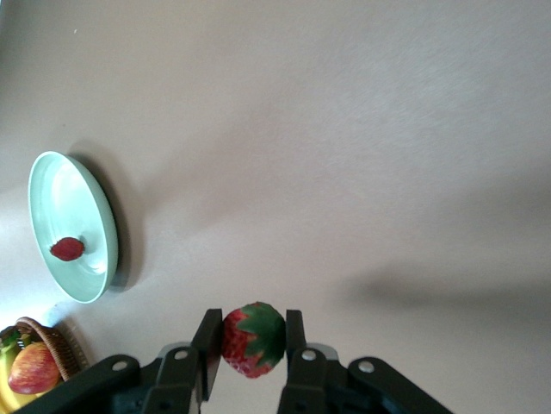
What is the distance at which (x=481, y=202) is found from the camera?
0.18m

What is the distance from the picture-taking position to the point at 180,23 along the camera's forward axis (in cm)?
28.3

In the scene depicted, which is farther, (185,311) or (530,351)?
(185,311)

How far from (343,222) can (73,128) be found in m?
0.37

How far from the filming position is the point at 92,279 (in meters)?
0.45

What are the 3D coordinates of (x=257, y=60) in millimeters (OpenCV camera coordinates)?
(-15, -110, 247)

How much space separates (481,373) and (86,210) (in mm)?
449

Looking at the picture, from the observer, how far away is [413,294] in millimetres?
215

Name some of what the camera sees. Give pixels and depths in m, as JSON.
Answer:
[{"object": "strawberry", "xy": [252, 339], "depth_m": 0.136}]

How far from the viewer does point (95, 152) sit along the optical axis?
39.7 centimetres

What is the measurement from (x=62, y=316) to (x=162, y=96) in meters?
0.45

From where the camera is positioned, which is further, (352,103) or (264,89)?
(264,89)

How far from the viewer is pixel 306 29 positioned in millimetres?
222

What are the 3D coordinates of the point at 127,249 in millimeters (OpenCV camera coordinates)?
(-180, 50, 398)

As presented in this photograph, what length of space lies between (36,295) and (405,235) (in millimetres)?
667

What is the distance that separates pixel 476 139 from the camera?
0.18 m

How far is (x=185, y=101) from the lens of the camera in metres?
0.30

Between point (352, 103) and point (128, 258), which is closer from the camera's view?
point (352, 103)
